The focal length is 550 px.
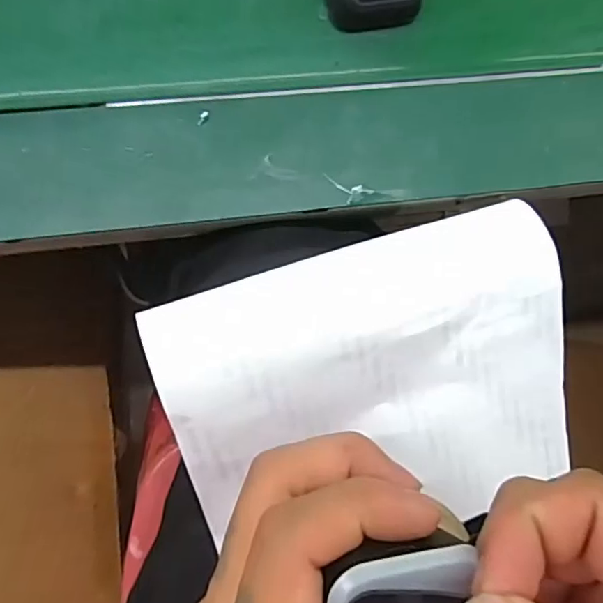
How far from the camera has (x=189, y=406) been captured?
0.201 metres

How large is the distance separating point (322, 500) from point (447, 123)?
6.53 inches

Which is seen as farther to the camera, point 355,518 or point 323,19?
point 323,19

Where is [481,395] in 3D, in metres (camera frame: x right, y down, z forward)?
(0.080, 0.041, 0.247)

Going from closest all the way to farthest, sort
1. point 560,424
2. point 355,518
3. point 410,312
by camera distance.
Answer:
point 355,518 → point 410,312 → point 560,424

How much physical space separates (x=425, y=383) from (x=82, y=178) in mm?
165

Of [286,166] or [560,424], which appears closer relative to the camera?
[286,166]

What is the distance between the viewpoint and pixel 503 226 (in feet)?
0.747

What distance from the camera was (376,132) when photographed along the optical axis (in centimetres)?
23.1

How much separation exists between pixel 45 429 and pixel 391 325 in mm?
480

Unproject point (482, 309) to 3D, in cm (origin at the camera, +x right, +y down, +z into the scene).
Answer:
(7.5, 0.3, 22.7)

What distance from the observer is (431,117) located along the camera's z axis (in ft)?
0.757

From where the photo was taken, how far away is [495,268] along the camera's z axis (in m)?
0.223

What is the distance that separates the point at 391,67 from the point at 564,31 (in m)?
0.088

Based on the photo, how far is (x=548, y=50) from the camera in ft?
0.802

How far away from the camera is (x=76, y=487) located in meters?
0.591

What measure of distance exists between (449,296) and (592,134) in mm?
105

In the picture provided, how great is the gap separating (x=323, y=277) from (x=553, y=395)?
12.4 cm

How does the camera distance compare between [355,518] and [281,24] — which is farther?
[281,24]

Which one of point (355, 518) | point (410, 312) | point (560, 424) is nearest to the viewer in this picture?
point (355, 518)

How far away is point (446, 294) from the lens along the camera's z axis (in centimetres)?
22.0

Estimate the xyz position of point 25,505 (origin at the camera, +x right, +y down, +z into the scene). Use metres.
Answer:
(-0.264, 0.192, 0.560)

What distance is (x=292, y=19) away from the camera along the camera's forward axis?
237 mm
